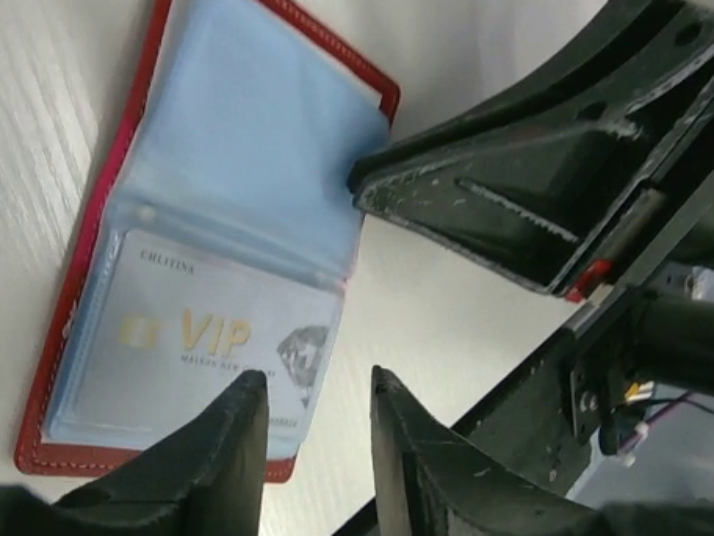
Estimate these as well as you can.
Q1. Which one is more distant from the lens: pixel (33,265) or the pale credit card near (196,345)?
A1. the pale credit card near (196,345)

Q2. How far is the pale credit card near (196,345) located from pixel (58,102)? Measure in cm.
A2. 8 centimeters

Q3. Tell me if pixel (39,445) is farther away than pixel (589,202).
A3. no

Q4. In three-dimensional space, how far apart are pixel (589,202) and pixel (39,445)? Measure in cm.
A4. 19 centimeters

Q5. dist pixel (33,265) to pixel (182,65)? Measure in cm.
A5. 7 centimeters

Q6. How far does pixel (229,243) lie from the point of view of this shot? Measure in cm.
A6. 19 centimeters

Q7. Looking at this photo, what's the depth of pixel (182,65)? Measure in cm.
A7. 18 centimeters

